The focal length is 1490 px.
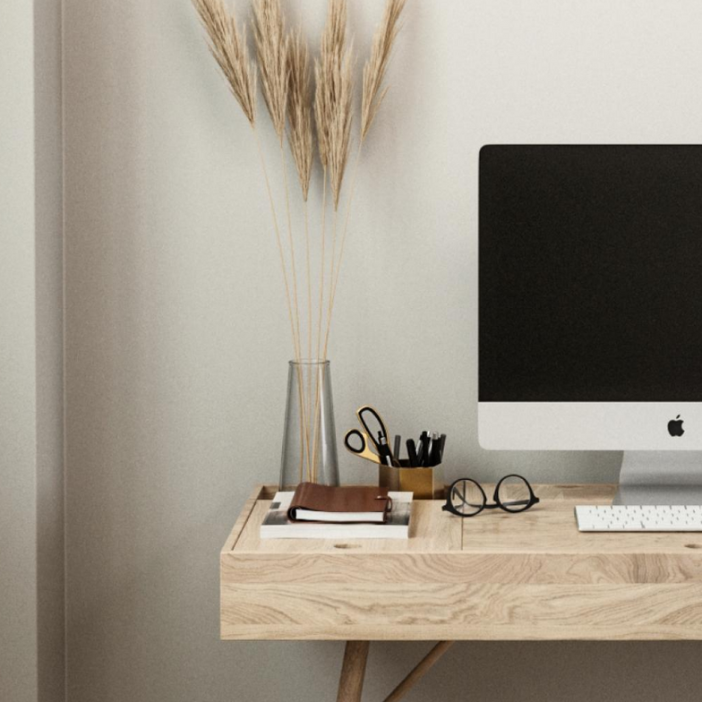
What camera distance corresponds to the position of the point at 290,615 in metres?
1.93

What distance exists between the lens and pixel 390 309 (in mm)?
2254

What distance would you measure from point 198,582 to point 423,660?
15.5 inches

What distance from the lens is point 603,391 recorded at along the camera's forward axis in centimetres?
205

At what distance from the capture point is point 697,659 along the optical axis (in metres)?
2.29

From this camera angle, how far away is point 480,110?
7.19 feet

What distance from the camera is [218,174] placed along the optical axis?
2244 mm

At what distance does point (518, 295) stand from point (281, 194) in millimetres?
420

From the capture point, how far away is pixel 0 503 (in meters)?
2.16

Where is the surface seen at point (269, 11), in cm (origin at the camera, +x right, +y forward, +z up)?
(-12, 212, 49)

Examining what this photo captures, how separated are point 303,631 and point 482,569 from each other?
0.24 meters

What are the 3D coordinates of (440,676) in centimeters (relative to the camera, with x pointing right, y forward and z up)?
(14, 233, -49)

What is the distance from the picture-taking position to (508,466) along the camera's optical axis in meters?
2.26

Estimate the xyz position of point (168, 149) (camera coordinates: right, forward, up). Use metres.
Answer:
(-0.27, 2.24, 0.30)

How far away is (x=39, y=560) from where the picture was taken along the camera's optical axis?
2.18 metres

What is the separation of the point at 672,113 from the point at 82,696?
1.25m

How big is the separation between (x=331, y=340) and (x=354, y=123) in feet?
1.08

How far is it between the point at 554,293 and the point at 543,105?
0.32 metres
